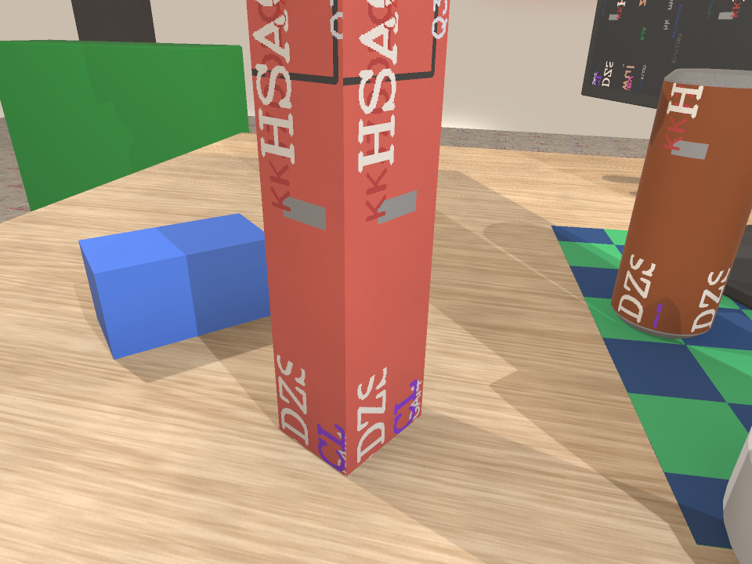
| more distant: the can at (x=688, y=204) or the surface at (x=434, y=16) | the can at (x=688, y=204) |
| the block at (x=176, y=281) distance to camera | 10 in |
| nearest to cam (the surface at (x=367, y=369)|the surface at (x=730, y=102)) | the surface at (x=367, y=369) |
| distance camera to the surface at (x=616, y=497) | 7 in |
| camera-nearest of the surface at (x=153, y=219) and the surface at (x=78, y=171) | the surface at (x=153, y=219) |
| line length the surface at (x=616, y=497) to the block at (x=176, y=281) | 8 in |
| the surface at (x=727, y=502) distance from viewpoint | 7 in |
